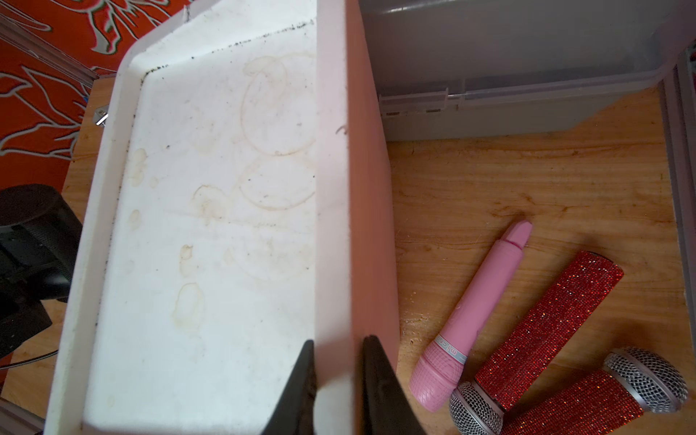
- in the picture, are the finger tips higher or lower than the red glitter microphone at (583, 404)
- Higher
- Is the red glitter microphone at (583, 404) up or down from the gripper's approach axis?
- Down
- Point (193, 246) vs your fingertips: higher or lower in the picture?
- Higher
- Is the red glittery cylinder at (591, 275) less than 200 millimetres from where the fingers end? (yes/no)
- No
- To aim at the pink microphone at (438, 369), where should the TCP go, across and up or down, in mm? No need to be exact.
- Right: 107 millimetres / down: 184 millimetres
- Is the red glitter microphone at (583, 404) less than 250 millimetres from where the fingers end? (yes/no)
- No
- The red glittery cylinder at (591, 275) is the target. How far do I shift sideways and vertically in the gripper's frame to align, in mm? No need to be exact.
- Right: 262 millimetres / down: 83 millimetres
